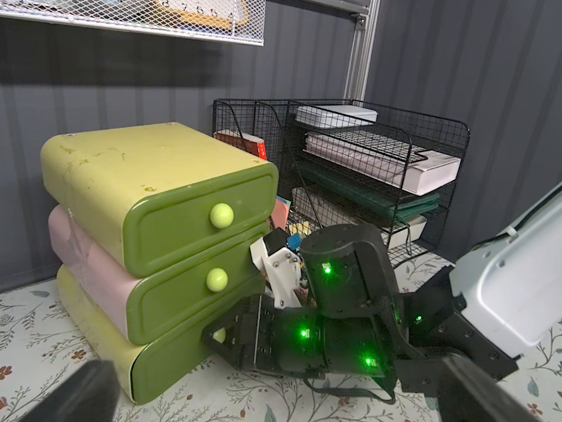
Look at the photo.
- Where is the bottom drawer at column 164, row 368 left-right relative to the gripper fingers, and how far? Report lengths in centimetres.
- left 11.5 cm
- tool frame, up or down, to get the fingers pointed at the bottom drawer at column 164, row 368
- down
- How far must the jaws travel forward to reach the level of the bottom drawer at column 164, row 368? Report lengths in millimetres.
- 178 mm
